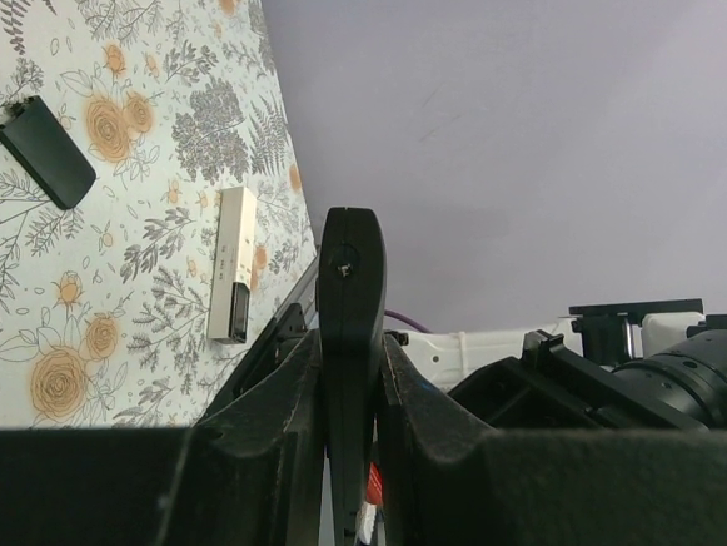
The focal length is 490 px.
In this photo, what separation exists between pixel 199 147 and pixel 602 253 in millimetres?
587

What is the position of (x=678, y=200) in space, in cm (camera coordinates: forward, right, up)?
(68.4, 43.9, 10.0)

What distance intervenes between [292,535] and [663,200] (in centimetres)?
76.9

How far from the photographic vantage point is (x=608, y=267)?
739mm

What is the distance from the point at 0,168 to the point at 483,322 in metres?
0.694

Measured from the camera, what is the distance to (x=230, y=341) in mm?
440

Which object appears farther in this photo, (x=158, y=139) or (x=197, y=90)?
(x=197, y=90)

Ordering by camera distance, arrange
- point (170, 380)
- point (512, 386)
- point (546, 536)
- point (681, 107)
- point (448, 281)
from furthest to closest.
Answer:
1. point (448, 281)
2. point (681, 107)
3. point (170, 380)
4. point (512, 386)
5. point (546, 536)

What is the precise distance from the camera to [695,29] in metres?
0.603

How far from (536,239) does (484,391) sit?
568 millimetres

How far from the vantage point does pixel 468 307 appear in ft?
2.645

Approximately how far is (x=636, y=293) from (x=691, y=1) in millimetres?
389

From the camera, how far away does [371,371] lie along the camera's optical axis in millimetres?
97

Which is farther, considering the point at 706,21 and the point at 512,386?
the point at 706,21

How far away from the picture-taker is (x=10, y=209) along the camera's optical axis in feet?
0.839

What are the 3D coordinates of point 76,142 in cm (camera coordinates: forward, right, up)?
(30.6, -18.1, 8.2)

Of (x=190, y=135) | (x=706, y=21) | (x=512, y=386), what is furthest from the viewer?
(x=706, y=21)

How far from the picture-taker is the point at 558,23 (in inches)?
24.69

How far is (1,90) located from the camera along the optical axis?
258 mm

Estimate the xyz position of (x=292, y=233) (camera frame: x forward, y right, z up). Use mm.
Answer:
(661, -96, 53)

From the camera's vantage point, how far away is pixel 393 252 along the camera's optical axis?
0.793m

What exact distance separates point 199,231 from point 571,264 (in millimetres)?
558

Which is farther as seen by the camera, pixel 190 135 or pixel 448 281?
pixel 448 281
